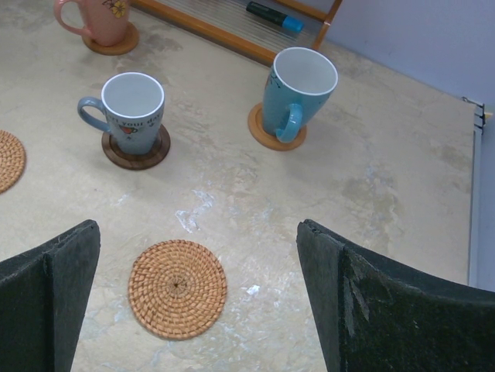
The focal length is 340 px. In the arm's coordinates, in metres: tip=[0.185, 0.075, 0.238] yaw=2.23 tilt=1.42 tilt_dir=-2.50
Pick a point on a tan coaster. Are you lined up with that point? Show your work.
Tan coaster: pixel (178, 286)
Where the gripper would land, going straight down: (174, 317)
Error right in the picture ≈ 0.003 m
Error up in the picture ≈ 0.032 m
Picture right, in the arm's axes = (cos(yaw), sin(yaw)) = (cos(2.23), sin(2.23)) = (-0.612, 0.790)
Picture up, in the arm's axes = (-sin(yaw), cos(yaw)) = (-0.790, -0.612)
Move = error right × picture right + error up × picture up = 0.003 × (-0.612, 0.790) + 0.032 × (-0.790, -0.612) = (-0.027, -0.017) m
Goal = tip + move = (0.185, 0.075) + (-0.027, -0.017) = (0.158, 0.058) m
Length of the move = √((-0.027)² + (-0.017)²) = 0.032 m
Lined up (within 0.02 m)? 0.032 ≥ 0.02, so no
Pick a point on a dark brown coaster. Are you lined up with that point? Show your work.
Dark brown coaster: pixel (131, 162)
Where the gripper would land, going straight down: (174, 317)
Error right in the picture ≈ -0.063 m
Error up in the picture ≈ 0.184 m
Picture right, in the arm's axes = (cos(yaw), sin(yaw)) = (cos(2.23), sin(2.23)) = (-0.612, 0.790)
Picture up, in the arm's axes = (-sin(yaw), cos(yaw)) = (-0.790, -0.612)
Move = error right × picture right + error up × picture up = -0.063 × (-0.612, 0.790) + 0.184 × (-0.790, -0.612) = (-0.107, -0.162) m
Goal = tip + move = (0.185, 0.075) + (-0.107, -0.162) = (0.078, -0.087) m
Length of the move = √((-0.107)² + (-0.162)²) = 0.194 m
Lined up (within 0.02 m)? 0.194 ≥ 0.02, so no
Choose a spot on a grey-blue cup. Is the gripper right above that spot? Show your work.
Grey-blue cup: pixel (131, 105)
Where the gripper would land, going straight down: (174, 317)
Error right in the picture ≈ -0.064 m
Error up in the picture ≈ 0.226 m
Picture right, in the arm's axes = (cos(yaw), sin(yaw)) = (cos(2.23), sin(2.23)) = (-0.612, 0.790)
Picture up, in the arm's axes = (-sin(yaw), cos(yaw)) = (-0.790, -0.612)
Move = error right × picture right + error up × picture up = -0.064 × (-0.612, 0.790) + 0.226 × (-0.790, -0.612) = (-0.139, -0.189) m
Goal = tip + move = (0.185, 0.075) + (-0.139, -0.189) = (0.046, -0.114) m
Length of the move = √((-0.139)² + (-0.189)²) = 0.235 m
Lined up (within 0.02 m)? 0.235 ≥ 0.02, so no
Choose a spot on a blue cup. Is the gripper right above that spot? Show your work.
Blue cup: pixel (303, 77)
Where the gripper would land, going straight down: (174, 317)
Error right in the picture ≈ 0.154 m
Error up in the picture ≈ 0.290 m
Picture right, in the arm's axes = (cos(yaw), sin(yaw)) = (cos(2.23), sin(2.23)) = (-0.612, 0.790)
Picture up, in the arm's axes = (-sin(yaw), cos(yaw)) = (-0.790, -0.612)
Move = error right × picture right + error up × picture up = 0.154 × (-0.612, 0.790) + 0.290 × (-0.790, -0.612) = (-0.323, -0.056) m
Goal = tip + move = (0.185, 0.075) + (-0.323, -0.056) = (-0.138, 0.019) m
Length of the move = √((-0.323)² + (-0.056)²) = 0.328 m
Lined up (within 0.02 m)? 0.328 ≥ 0.02, so no
